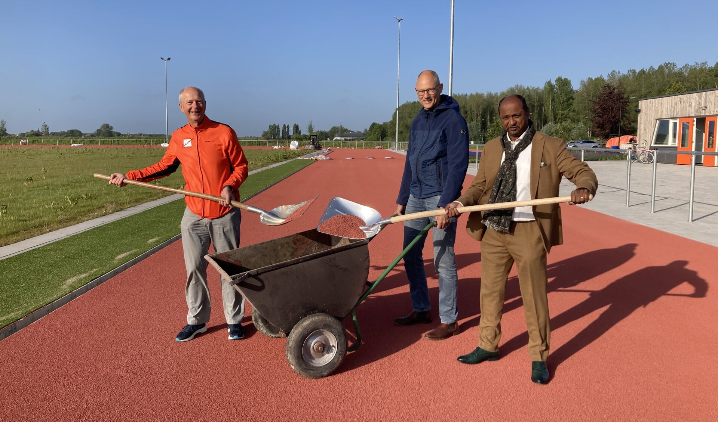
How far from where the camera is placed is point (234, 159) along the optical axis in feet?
14.2

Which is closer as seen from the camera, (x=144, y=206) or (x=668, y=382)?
(x=668, y=382)

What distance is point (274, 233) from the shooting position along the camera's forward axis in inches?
371

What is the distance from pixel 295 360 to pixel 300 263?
0.70 meters

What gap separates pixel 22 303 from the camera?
16.8 feet

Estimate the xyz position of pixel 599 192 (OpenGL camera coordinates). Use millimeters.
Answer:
(7219, 567, -15086)

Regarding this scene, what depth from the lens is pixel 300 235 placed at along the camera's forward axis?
14.5 ft

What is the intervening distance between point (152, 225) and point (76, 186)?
10311 millimetres

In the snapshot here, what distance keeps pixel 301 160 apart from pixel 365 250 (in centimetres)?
3440

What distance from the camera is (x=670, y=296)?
18.1 feet

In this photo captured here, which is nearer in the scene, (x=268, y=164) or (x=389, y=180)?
(x=389, y=180)

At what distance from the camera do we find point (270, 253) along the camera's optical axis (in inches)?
167

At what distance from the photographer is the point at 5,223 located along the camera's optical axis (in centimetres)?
1027

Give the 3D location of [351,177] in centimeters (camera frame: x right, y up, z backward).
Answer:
(-33, 153, -2275)

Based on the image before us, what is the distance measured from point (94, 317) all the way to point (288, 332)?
7.69 ft

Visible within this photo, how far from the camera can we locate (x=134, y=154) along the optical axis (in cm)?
4666

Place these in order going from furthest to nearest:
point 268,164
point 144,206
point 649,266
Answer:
point 268,164
point 144,206
point 649,266

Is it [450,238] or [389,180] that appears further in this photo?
[389,180]

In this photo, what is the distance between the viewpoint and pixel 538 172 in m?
3.45

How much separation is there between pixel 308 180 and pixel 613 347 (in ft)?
57.3

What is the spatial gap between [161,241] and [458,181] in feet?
19.4

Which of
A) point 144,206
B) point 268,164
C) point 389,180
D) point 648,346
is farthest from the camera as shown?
point 268,164

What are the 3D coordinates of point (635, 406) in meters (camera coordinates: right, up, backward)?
(1.80, -1.27, -3.27)
